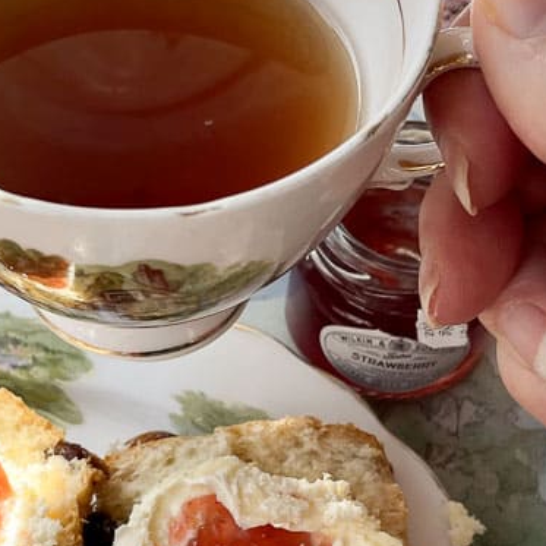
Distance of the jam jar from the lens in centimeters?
I'd estimate 38.8 cm.

